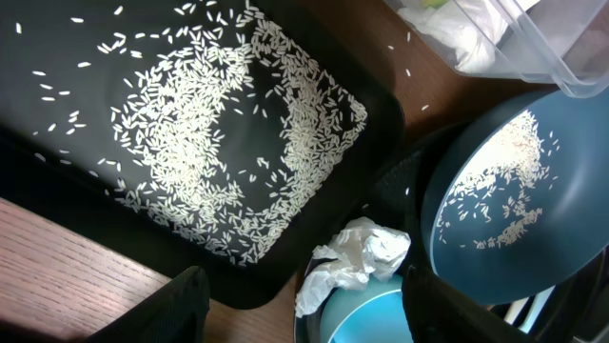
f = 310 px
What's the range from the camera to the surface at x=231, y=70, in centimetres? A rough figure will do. Roughly 21 cm.
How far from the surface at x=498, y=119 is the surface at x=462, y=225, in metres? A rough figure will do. Roughly 0.12 m.
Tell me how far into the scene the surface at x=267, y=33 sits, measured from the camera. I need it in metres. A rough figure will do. Roughly 0.21 m.
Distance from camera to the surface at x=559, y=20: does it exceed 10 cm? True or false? True.
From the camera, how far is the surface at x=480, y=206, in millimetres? Roughly 285 mm.
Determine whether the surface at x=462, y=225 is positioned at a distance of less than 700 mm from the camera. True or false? True.
